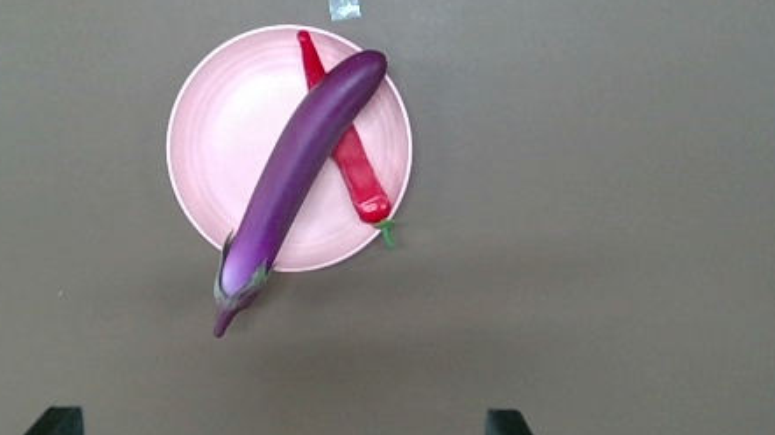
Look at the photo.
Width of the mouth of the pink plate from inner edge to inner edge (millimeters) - 185 mm
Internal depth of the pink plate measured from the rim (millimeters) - 20 mm
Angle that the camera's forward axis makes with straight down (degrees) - 8 degrees
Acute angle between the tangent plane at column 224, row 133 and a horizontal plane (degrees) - 7 degrees
